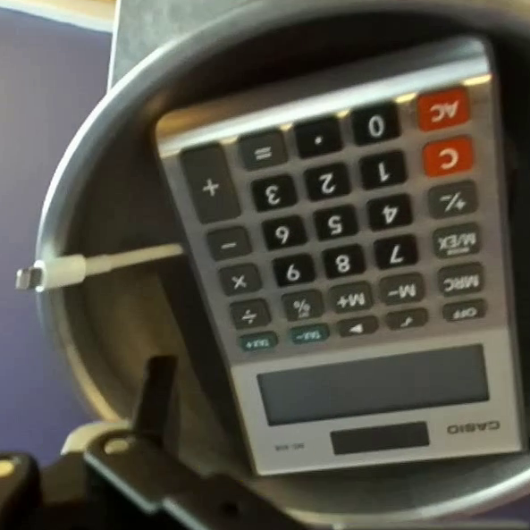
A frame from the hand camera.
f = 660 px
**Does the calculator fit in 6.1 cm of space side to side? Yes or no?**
no

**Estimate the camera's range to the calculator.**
20.2 cm

